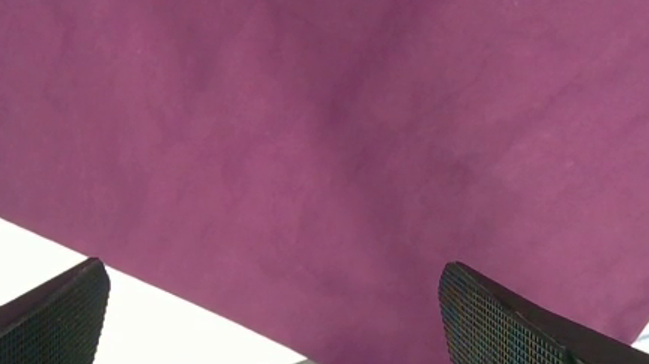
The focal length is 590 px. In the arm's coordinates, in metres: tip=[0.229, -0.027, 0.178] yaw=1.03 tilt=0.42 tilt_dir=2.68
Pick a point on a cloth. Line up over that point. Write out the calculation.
Cloth: at (282, 69)
Spot straight below the gripper: (287, 88)
Gap right in the image ≈ -0.003 m
Gap up in the image ≈ 0.010 m
Image right, in the arm's axes = (cos(yaw), sin(yaw)) = (cos(1.03), sin(1.03)) = (0.515, 0.857)
Image up, in the arm's axes = (-sin(yaw), cos(yaw)) = (-0.857, 0.515)
Move = gap right * image right + gap up * image up = -0.003 * (0.515, 0.857) + 0.010 * (-0.857, 0.515) = (-0.010, 0.003) m
Goal = tip + move = (0.229, -0.027) + (-0.010, 0.003) = (0.219, -0.024) m
Distance to move = sqrt((-0.010)^2 + 0.003^2) = 0.010 m
Already lined up (within 0.02 m)? 0.010 < 0.02, so yes
